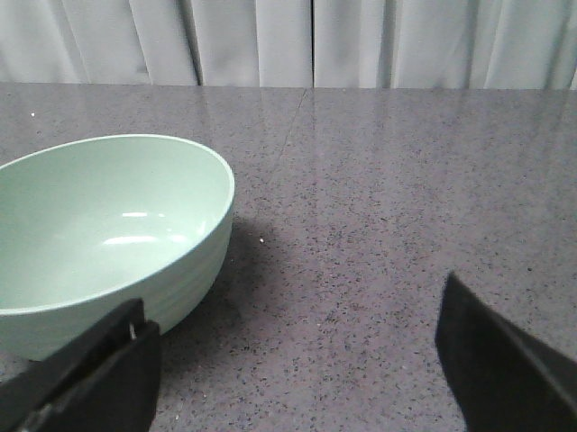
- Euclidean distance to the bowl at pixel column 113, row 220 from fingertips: 31 centimetres
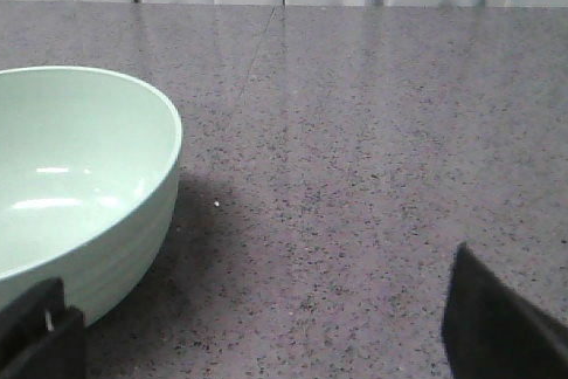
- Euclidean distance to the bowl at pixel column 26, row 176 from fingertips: 31 centimetres
